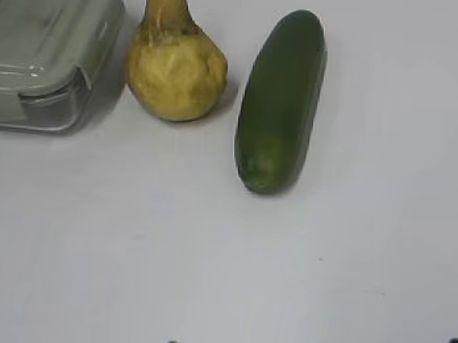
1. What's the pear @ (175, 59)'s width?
About 60mm.
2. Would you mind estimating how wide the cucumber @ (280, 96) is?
About 50mm.
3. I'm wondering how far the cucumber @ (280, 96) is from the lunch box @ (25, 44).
About 163mm.
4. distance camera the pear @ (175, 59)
About 415mm.
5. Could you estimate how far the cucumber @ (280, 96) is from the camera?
About 426mm.
